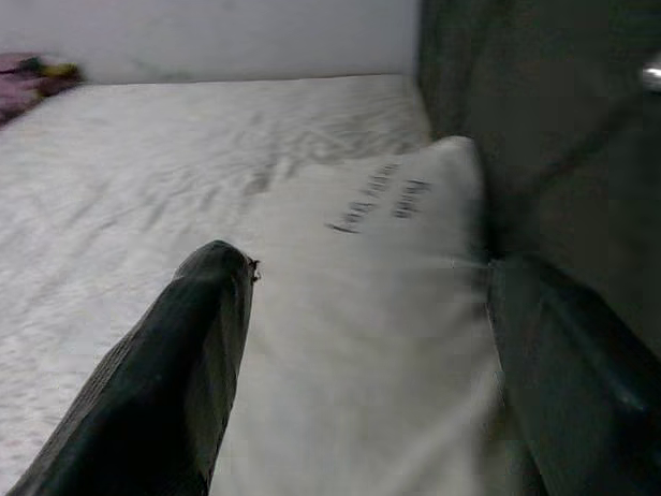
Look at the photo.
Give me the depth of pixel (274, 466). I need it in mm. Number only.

254

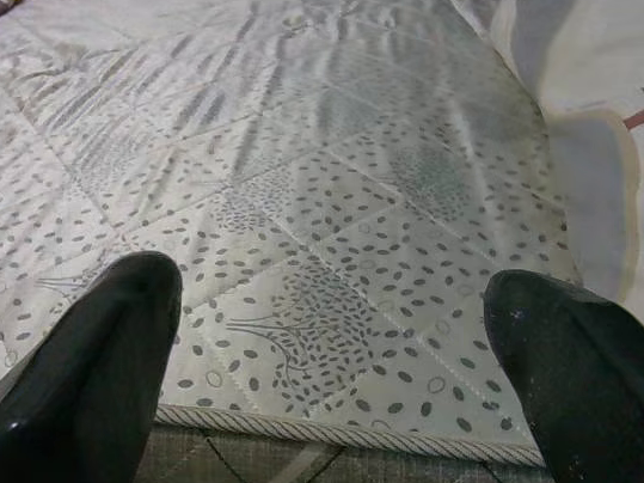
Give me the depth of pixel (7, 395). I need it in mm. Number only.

59

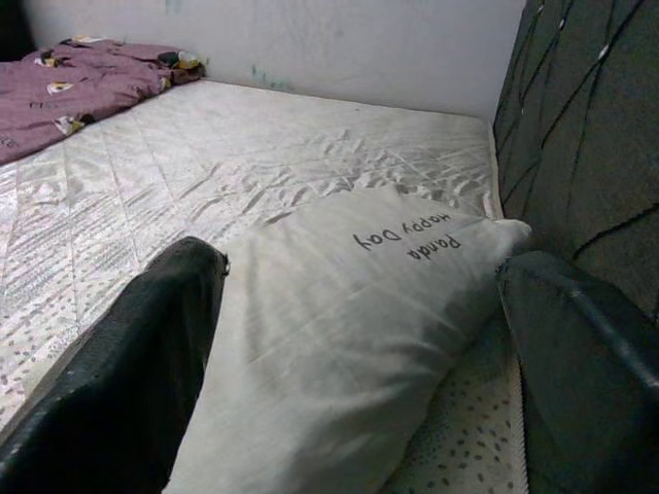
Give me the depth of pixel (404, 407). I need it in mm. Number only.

394

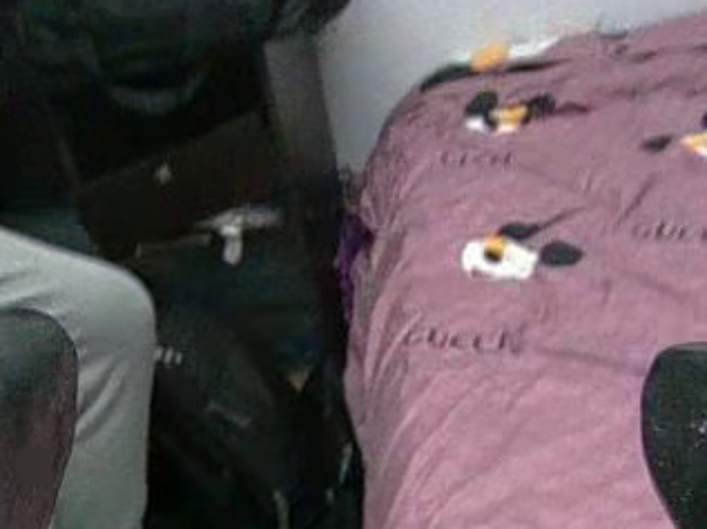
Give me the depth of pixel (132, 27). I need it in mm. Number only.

1100

